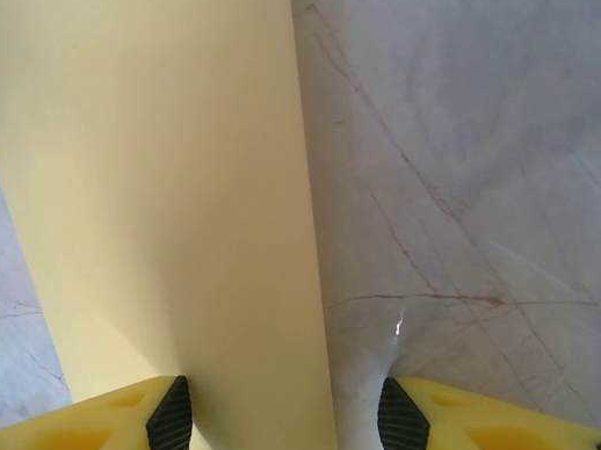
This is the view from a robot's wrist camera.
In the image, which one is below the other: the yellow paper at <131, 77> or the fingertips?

The fingertips.

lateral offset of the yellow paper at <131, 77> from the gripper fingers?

Left: 3.1 centimeters.

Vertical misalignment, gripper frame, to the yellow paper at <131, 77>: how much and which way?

Up: 5.9 centimeters.

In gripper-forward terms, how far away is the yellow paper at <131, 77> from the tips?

2.7 centimeters.

